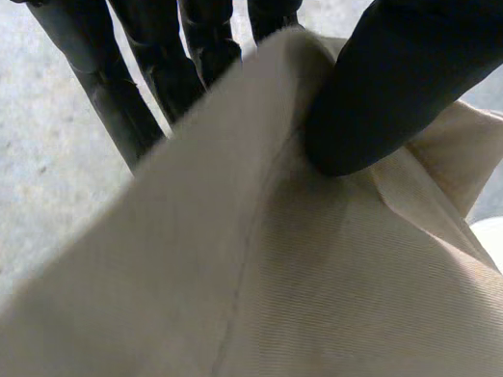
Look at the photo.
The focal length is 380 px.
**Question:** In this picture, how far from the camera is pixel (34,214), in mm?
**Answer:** about 579mm

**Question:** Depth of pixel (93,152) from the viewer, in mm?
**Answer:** about 620mm

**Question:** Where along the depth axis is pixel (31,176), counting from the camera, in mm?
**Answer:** about 584mm

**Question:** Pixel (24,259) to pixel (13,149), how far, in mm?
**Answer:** about 168mm

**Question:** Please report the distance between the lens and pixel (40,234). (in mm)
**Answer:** about 577mm

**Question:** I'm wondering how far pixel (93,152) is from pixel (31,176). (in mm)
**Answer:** about 98mm

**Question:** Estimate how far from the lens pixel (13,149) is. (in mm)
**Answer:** about 581mm

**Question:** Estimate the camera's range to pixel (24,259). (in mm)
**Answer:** about 566mm

